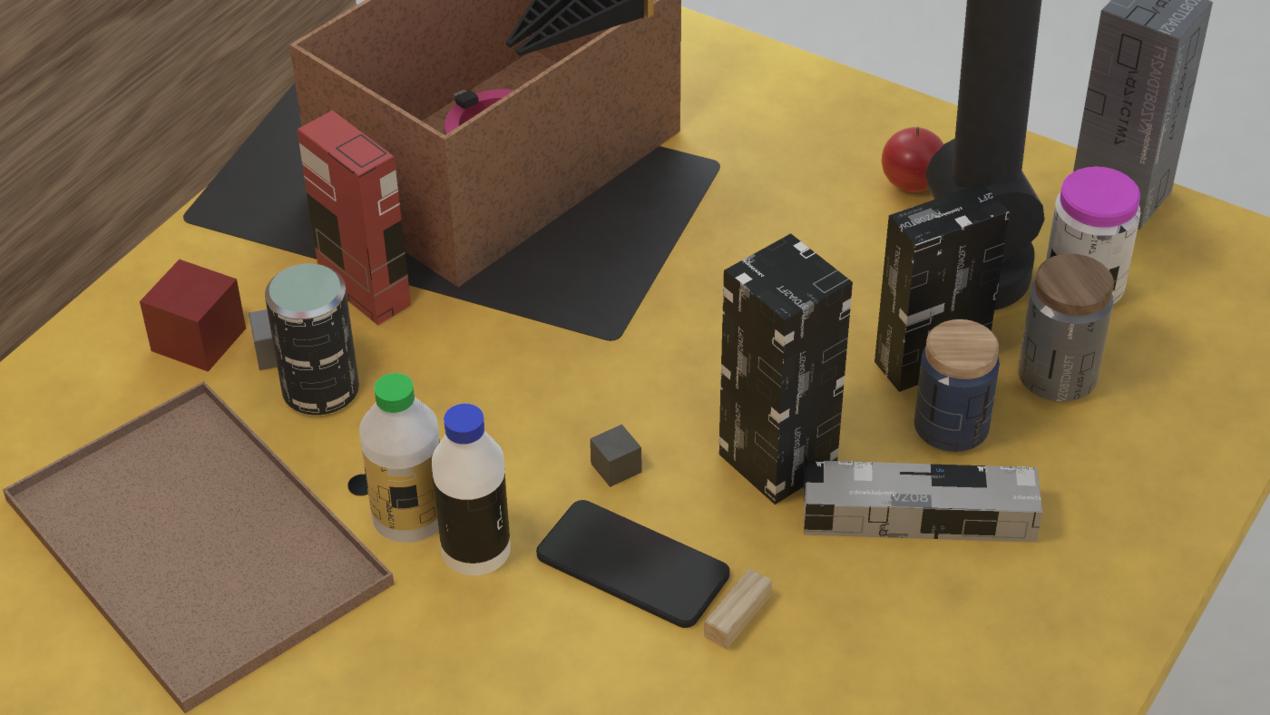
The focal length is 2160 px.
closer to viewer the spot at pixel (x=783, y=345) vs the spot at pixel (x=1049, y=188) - The spot at pixel (x=783, y=345)
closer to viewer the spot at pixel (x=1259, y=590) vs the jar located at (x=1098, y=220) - The jar located at (x=1098, y=220)
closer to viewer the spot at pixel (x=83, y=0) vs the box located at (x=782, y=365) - The box located at (x=782, y=365)
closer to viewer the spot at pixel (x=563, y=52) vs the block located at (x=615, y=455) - The block located at (x=615, y=455)
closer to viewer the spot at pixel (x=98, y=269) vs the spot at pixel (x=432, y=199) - The spot at pixel (x=432, y=199)
